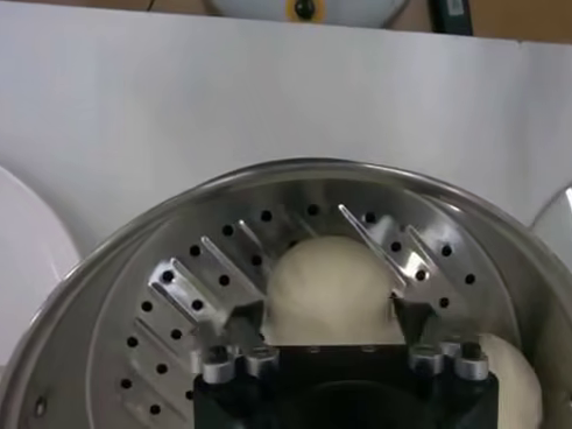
From the camera's viewpoint, the closer of point (239, 127) and point (394, 278) is point (394, 278).
Between point (29, 128) and point (241, 196), the lens is nearest to point (241, 196).
By my estimate, point (226, 53) is 36.4cm from the camera.
The distance between the lens and point (220, 82) is 36.7cm.
The distance between the lens and point (242, 83) is 36.7cm.
